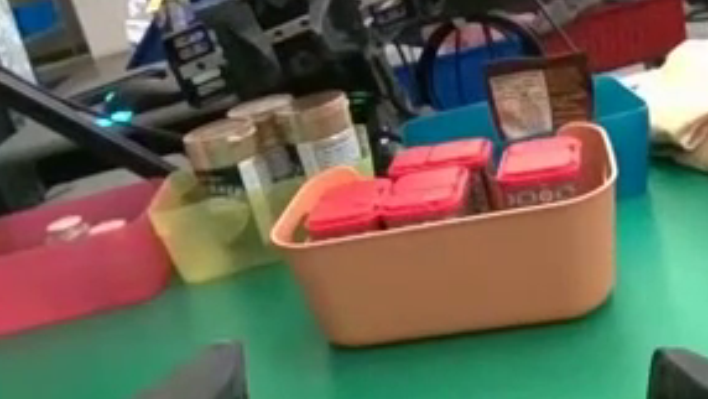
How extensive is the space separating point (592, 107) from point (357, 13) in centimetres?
18.7

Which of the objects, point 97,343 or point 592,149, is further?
point 97,343

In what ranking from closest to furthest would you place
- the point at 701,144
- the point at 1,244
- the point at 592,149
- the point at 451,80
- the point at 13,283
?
the point at 592,149
the point at 701,144
the point at 13,283
the point at 1,244
the point at 451,80

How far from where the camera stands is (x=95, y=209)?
743 mm

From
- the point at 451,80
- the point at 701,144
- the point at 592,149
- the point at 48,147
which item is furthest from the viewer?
the point at 451,80

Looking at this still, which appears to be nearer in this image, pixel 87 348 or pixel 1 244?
pixel 87 348

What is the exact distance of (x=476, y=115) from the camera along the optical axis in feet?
2.286

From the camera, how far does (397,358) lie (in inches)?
18.44

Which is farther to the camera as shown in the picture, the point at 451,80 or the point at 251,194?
the point at 451,80

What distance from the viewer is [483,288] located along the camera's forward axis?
44.7cm

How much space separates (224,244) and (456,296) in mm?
254

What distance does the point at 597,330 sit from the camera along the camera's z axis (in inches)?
17.37

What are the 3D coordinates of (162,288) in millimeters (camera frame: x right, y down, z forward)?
(-160, 75, 670)

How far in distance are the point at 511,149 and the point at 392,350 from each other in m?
0.146

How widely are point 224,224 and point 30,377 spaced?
181 millimetres

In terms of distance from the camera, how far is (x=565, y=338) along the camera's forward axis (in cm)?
44.1

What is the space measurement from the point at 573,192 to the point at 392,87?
318 mm

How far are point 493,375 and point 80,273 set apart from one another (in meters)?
0.367

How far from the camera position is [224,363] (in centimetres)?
9.7

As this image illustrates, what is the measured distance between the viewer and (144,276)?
2.132 ft

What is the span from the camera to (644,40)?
2.695 metres

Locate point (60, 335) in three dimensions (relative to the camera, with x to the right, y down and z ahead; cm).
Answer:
(-23.2, 10.8, 63.4)

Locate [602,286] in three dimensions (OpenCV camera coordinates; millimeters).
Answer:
(142, 49, 447)
